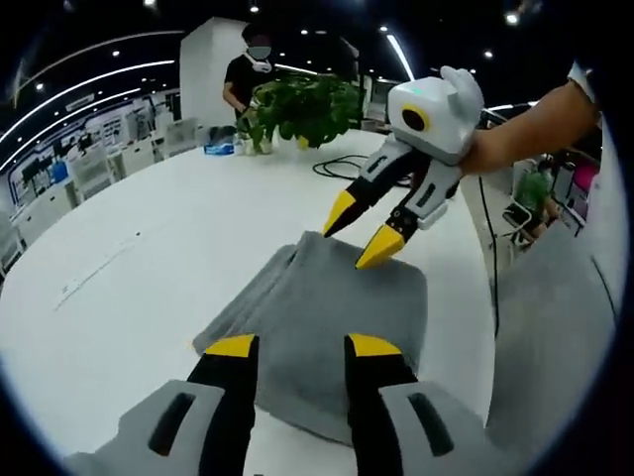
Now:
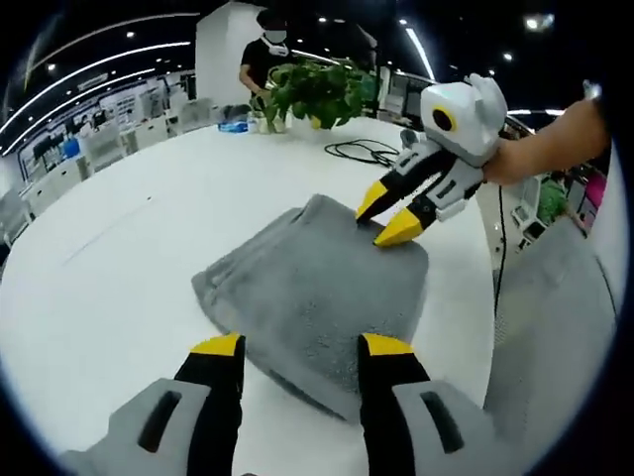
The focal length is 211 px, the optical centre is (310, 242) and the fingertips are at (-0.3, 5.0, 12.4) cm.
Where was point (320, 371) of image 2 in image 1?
[319, 404]
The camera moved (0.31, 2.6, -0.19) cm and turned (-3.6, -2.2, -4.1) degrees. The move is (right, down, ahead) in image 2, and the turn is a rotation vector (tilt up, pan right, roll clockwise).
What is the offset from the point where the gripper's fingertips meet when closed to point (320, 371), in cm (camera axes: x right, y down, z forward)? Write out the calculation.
Match in image 1: (319, 404)
Lens distortion: too large to triangulate
Depth ≈ 13.1 cm
Right of the camera ≈ 0.7 cm
Down from the camera ≈ 9.3 cm
From the fingertips = (right, down, depth) − fingertips = (0.7, 9.3, 13.1) − (-0.3, 5.0, 12.4) = (1.0, 4.3, 0.7) cm
Between the fingers? no
